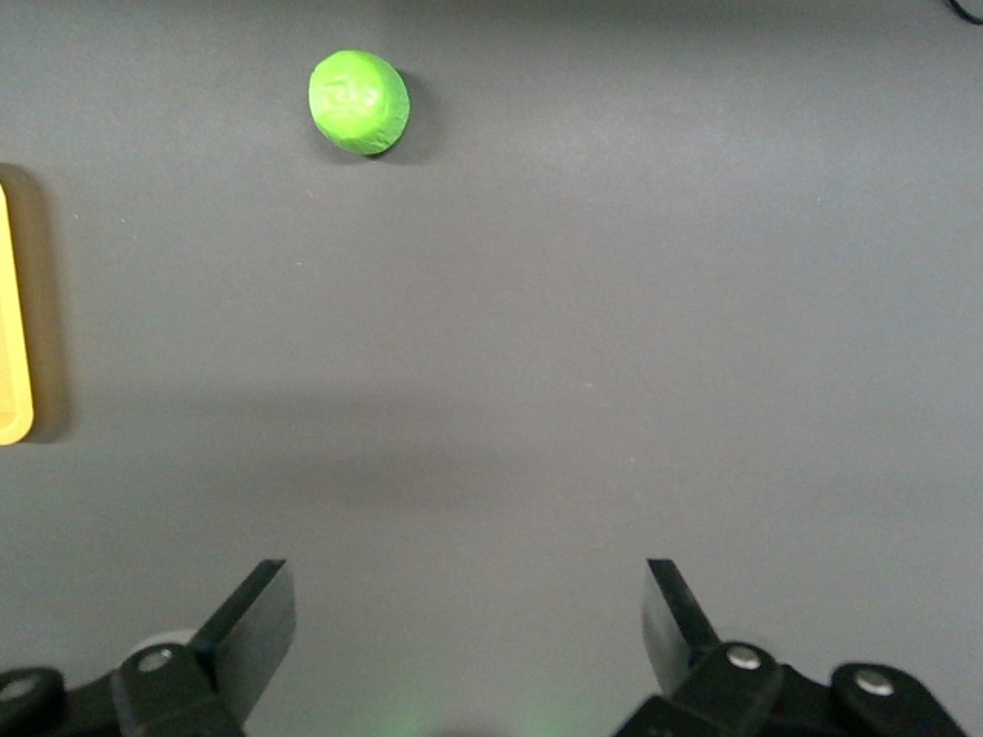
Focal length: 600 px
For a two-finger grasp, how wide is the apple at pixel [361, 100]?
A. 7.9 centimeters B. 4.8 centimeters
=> A
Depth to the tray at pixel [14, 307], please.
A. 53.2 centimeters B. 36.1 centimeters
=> A
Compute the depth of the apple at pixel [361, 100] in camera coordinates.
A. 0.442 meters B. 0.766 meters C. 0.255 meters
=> A
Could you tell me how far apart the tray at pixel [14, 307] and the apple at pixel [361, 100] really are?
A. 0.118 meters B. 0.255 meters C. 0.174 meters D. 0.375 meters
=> D
